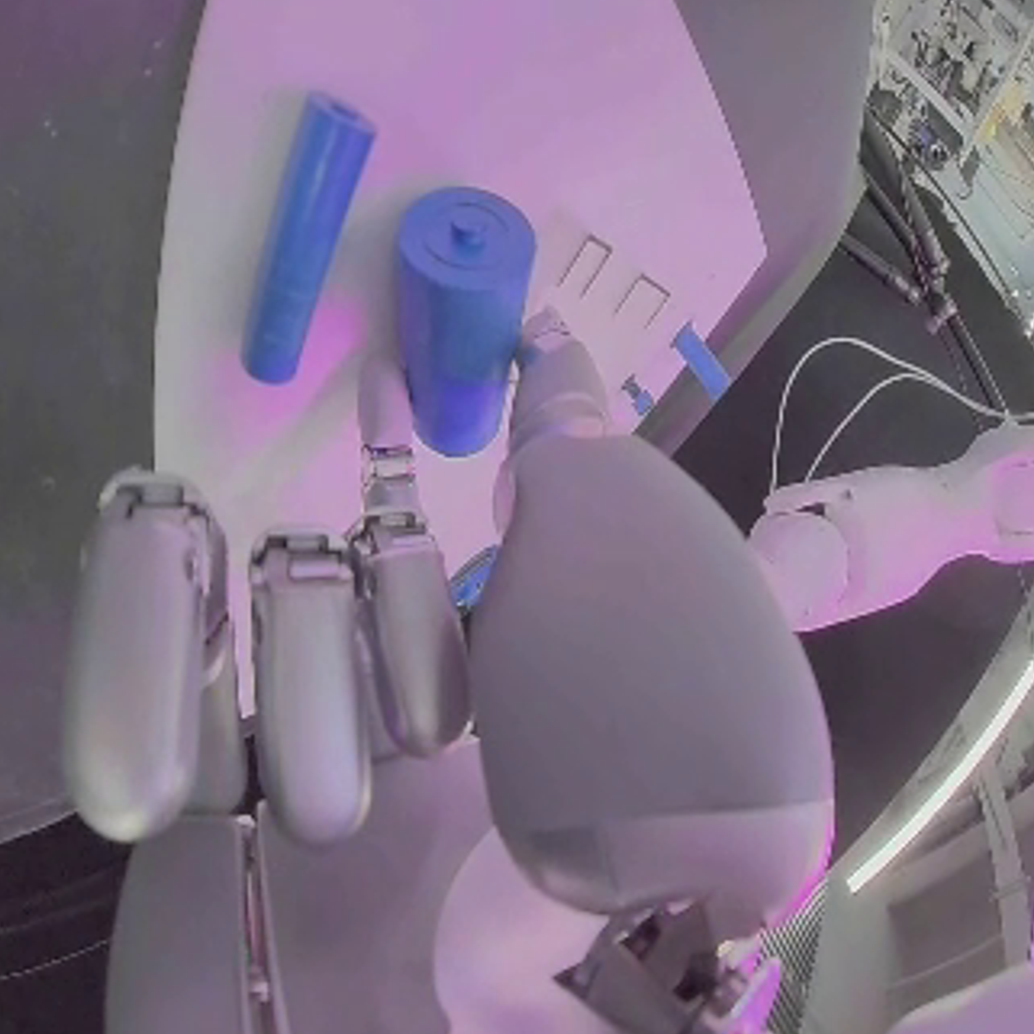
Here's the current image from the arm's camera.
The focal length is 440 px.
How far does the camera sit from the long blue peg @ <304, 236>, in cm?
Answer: ~7.2 centimetres
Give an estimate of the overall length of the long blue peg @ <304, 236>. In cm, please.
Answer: ~4.8 centimetres
